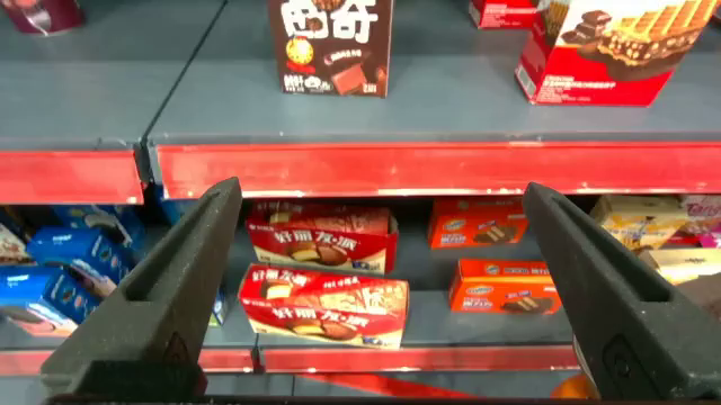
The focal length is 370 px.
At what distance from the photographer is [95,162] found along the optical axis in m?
0.29

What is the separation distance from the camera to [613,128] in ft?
1.03

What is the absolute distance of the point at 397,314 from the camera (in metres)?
0.50

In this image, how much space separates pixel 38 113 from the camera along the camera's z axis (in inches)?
12.70

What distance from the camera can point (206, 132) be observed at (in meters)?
0.31

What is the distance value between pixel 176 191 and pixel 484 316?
1.549 ft

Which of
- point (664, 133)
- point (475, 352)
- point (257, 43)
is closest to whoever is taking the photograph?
point (664, 133)

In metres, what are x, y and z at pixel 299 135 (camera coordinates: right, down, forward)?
(-0.051, -0.056, 0.312)

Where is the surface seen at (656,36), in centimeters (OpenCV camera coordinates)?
(23.1, -12.9, 28.4)

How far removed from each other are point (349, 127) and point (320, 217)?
0.26 m

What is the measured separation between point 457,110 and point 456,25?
17.2cm

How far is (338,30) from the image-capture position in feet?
1.03

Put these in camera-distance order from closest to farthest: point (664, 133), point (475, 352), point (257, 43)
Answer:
point (664, 133), point (257, 43), point (475, 352)

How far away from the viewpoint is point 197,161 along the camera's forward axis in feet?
1.01

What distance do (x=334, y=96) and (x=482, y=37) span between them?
204 mm

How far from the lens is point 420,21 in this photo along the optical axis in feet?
1.46

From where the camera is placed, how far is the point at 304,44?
0.32 meters

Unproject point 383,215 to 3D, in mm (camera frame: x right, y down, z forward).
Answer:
(38, 21, 565)

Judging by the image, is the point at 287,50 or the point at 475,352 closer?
the point at 287,50

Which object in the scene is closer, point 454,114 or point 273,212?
point 454,114

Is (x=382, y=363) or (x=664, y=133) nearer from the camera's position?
(x=664, y=133)

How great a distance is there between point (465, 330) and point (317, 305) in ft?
0.76

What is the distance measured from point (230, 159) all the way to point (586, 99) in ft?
1.04
